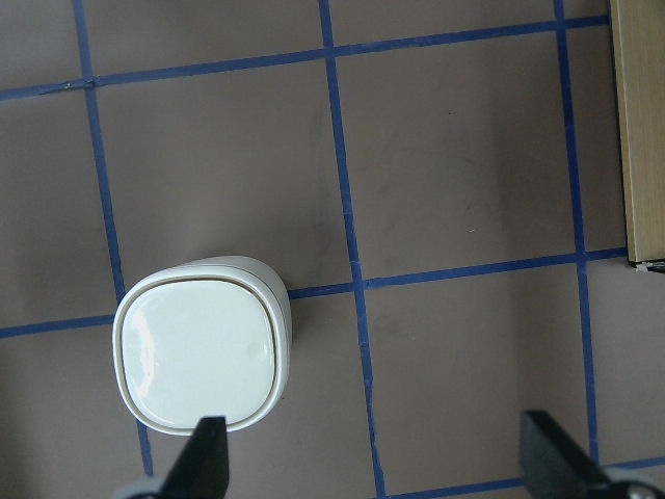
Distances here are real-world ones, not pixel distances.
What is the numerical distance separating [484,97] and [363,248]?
7.76 inches

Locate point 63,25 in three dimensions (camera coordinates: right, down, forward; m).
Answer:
(-0.270, -0.217, 0.468)

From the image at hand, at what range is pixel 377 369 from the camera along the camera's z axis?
1.669ft

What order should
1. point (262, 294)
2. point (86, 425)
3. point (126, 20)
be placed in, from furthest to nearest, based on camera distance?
point (86, 425) → point (126, 20) → point (262, 294)

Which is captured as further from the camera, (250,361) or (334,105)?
(334,105)

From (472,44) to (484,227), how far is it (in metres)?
0.185

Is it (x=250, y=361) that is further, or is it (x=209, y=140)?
(x=209, y=140)

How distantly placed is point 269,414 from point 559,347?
0.317m

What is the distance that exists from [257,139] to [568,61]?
0.325 meters

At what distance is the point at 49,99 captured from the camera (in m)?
0.475

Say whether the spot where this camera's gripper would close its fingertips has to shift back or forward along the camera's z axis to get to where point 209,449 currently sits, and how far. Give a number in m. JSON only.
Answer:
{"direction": "back", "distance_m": 0.034}

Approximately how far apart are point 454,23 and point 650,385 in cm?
43.7

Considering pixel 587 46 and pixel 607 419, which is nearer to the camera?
pixel 587 46

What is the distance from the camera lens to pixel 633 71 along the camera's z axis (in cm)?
47.1

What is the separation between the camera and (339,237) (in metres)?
0.495

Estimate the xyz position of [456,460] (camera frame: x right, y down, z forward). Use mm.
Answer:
(128, 232, 521)

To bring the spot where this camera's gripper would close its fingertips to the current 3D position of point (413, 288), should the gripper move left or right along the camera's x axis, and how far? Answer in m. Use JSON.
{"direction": "right", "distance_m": 0.067}

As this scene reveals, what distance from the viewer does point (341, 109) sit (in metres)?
0.483

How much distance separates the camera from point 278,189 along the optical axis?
489 mm

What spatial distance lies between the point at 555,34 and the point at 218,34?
33.7cm

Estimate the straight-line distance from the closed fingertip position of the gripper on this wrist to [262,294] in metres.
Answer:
0.216

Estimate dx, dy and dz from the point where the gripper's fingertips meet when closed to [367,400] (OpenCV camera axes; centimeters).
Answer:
(2.0, 10.5, 35.2)

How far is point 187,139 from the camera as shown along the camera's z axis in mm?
482

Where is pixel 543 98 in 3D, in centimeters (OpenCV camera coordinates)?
(20.9, -15.1, 48.8)

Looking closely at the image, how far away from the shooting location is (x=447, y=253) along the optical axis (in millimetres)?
500

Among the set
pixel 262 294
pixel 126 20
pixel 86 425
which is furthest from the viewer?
pixel 86 425

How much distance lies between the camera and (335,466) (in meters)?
0.517
